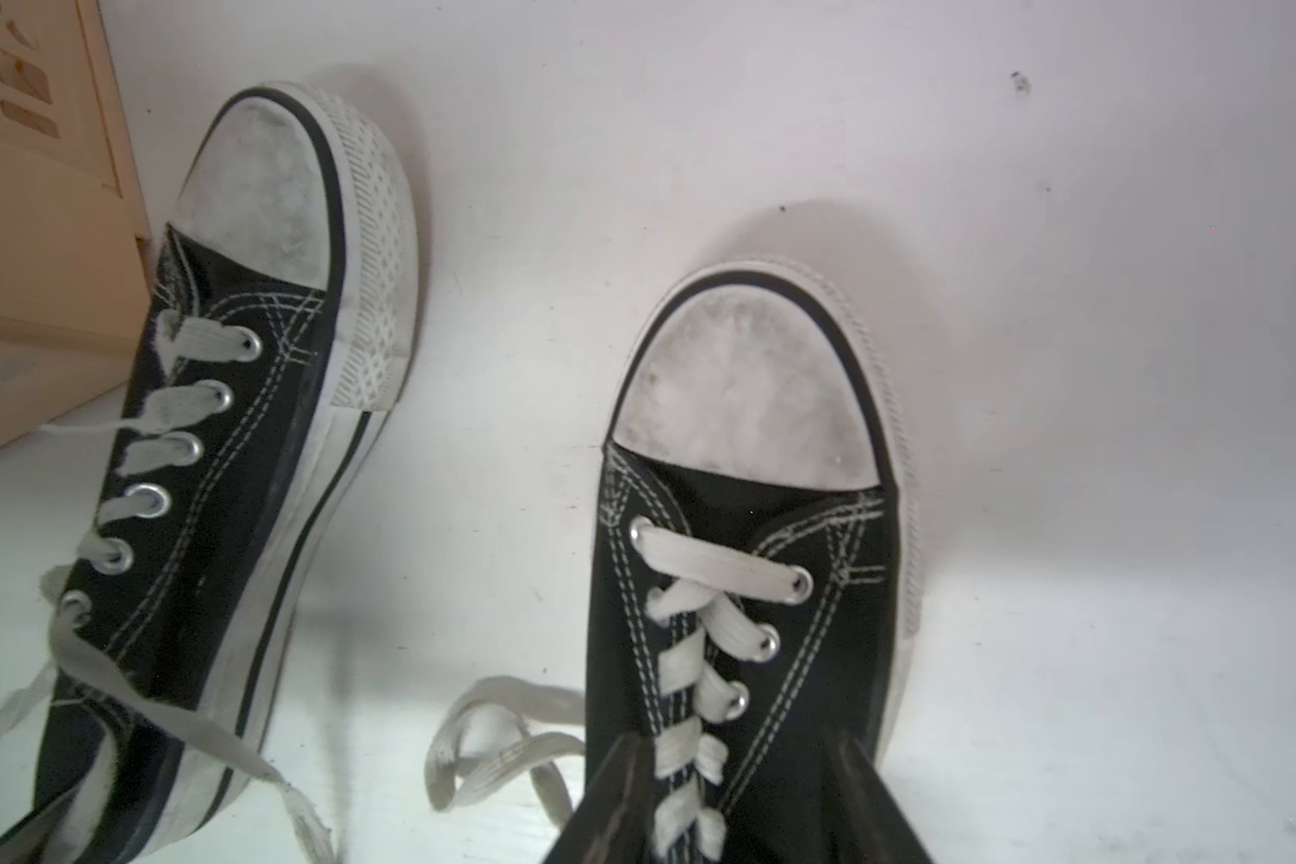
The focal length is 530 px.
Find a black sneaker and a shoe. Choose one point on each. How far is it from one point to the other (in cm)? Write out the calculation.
Black sneaker: at (755, 576), depth ≈ 11.8 cm
Shoe: at (272, 361), depth ≈ 15.7 cm
Difference across the image ≈ 15.2 cm
Depth difference = 15.7 − 11.8 = 3.9 cm
Total distance = √(difference across the image² + depth difference²) = √(15.2² + 3.9²) = 15.7 cm
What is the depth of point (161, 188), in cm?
21.0
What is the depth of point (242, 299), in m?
0.152
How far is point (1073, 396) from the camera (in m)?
0.144
